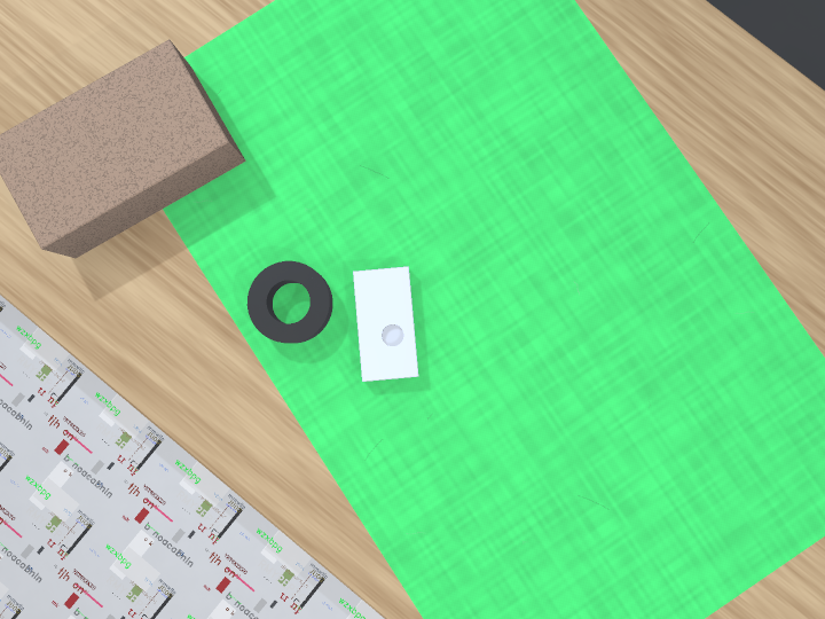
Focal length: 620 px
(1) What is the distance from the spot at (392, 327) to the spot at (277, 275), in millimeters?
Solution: 92
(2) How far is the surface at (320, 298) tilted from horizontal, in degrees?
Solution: 0
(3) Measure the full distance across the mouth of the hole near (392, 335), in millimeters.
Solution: 16
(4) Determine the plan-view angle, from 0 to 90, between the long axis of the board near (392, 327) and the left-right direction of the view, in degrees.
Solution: 85
